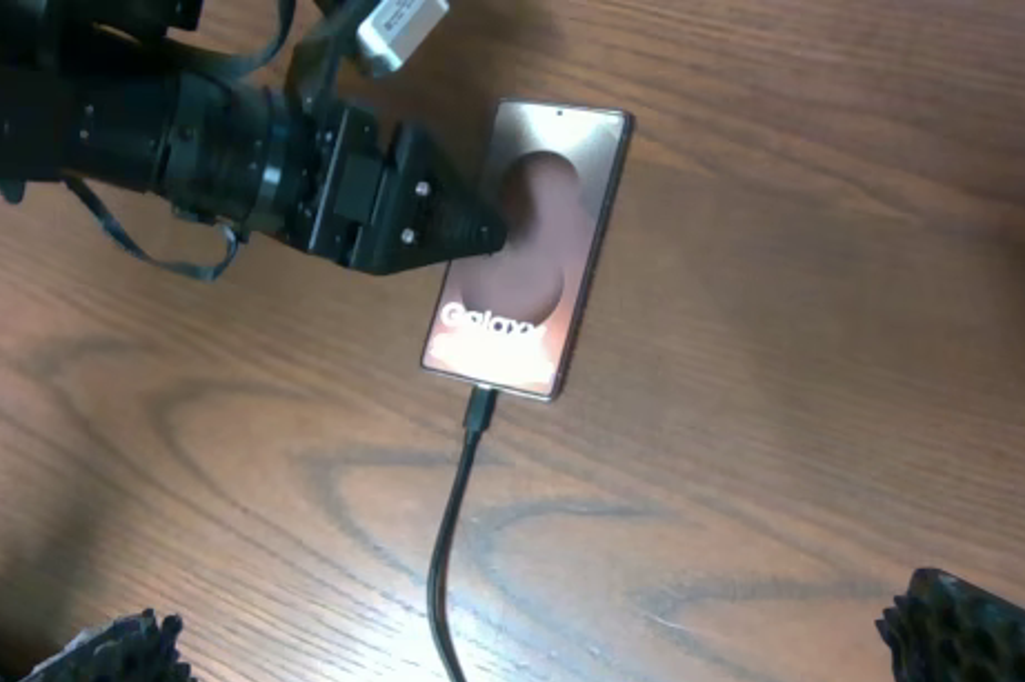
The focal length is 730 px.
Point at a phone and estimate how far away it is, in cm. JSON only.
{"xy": [512, 292], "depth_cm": 38.7}
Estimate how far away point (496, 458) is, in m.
0.379
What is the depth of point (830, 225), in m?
0.368
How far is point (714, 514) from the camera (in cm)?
35.4
